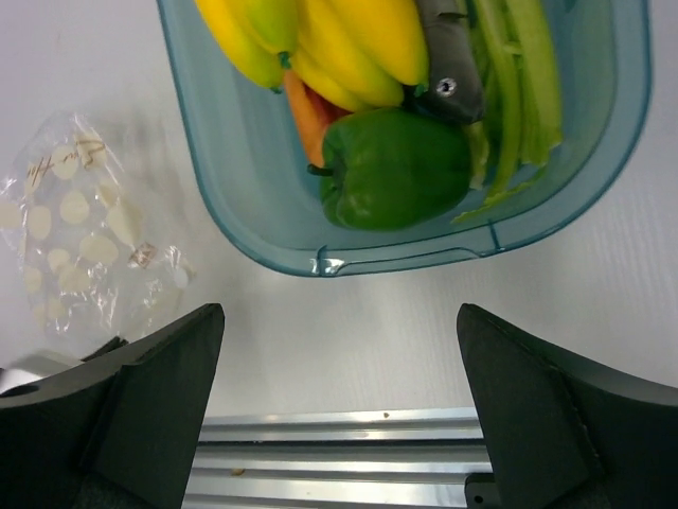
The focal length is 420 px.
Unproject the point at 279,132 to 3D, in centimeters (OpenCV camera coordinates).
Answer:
(-5.1, -10.2, 33.2)

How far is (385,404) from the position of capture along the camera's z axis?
339 mm

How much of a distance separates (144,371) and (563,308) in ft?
0.892

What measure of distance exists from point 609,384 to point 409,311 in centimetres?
24.3

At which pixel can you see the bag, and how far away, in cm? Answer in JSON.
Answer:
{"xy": [74, 239], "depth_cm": 41.7}

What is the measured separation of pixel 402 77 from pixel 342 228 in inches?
3.62

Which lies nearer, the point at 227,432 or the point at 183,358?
the point at 183,358

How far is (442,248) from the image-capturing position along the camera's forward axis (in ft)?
0.745

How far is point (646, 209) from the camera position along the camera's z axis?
0.257m

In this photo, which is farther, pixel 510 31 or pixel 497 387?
pixel 510 31

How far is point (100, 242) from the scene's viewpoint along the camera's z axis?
409mm

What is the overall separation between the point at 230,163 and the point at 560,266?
0.769ft

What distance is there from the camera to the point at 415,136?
0.762 feet

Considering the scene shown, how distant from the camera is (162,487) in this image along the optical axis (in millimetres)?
100

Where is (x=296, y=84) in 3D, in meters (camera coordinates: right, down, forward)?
(-0.033, -0.124, 0.293)

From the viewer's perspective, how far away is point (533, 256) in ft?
0.929

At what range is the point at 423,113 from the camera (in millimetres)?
245

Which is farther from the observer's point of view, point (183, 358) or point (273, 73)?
point (273, 73)
